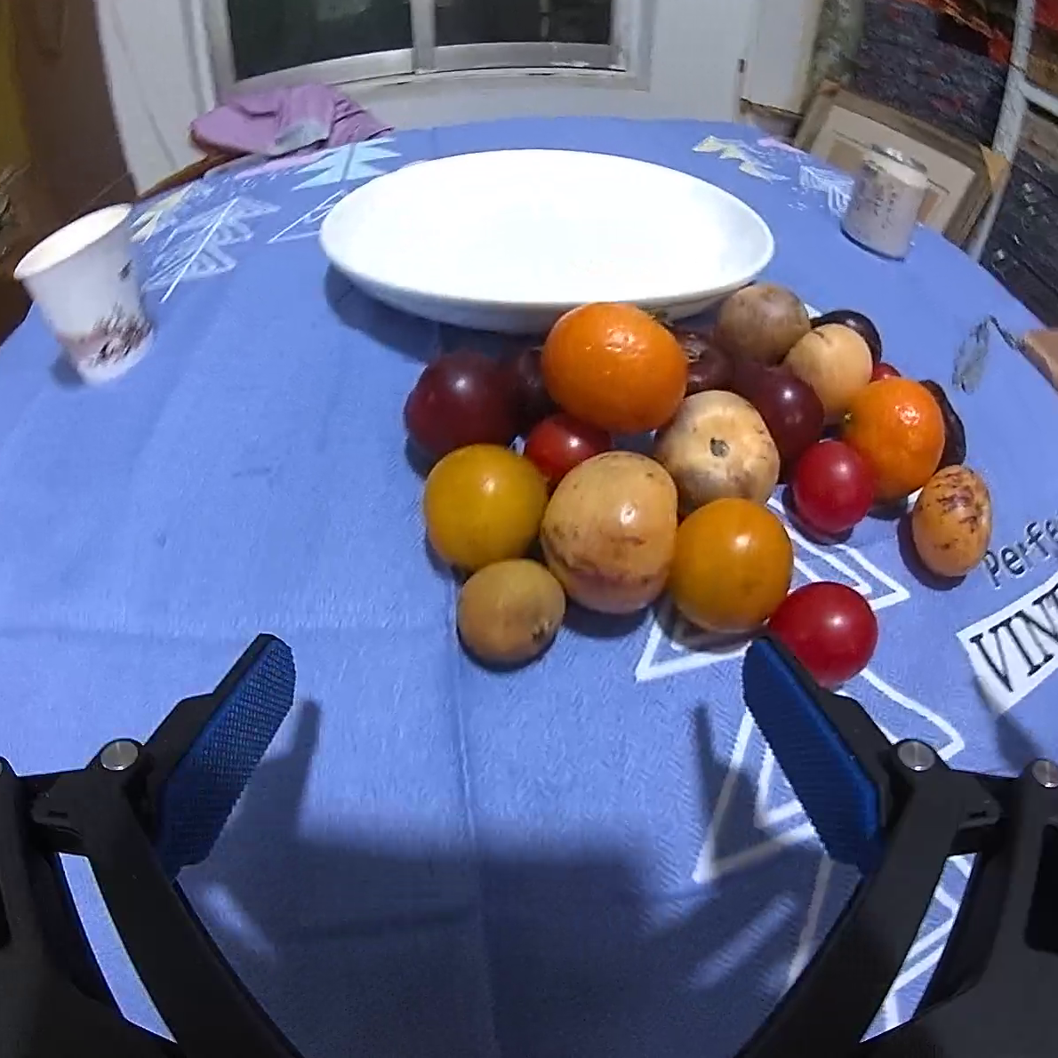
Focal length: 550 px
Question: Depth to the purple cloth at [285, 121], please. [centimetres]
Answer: ~84.3 centimetres.

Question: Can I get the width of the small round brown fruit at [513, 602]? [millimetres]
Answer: ~28 millimetres.

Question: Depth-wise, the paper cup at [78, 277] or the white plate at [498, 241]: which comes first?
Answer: The paper cup.

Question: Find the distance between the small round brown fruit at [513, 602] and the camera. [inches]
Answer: ~5.4 inches.

